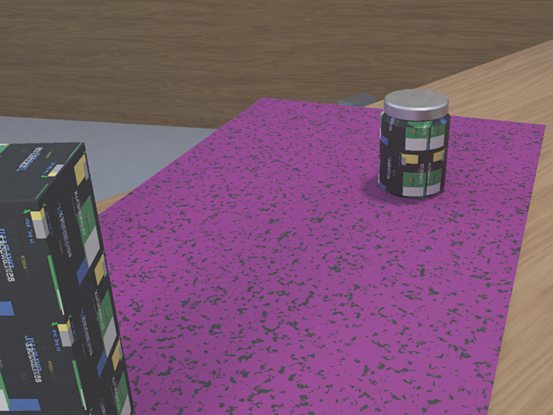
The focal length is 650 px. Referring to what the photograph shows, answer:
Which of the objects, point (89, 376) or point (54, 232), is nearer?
point (54, 232)

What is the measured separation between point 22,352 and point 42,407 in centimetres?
3.7

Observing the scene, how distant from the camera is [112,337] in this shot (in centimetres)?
39.2

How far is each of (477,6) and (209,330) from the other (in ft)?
8.446

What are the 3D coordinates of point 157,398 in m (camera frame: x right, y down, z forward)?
(-0.084, 0.134, 0.460)

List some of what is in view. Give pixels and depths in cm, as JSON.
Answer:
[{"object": "jar", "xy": [414, 143], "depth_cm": 68.3}]

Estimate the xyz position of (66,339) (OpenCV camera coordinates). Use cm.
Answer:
(-10.4, 6.6, 32.4)

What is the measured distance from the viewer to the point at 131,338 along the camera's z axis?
52.1 centimetres

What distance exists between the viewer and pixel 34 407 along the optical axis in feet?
1.134

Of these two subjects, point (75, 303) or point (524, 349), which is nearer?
point (75, 303)

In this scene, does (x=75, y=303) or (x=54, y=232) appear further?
(x=75, y=303)

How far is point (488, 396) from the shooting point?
1.472 ft

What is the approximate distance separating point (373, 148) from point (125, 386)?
524mm

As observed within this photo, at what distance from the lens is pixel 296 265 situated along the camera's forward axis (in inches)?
23.92

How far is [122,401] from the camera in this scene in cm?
41.1

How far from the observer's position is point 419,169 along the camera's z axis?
0.696 m

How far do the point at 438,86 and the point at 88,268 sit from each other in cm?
85.1

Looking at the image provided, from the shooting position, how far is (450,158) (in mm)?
812
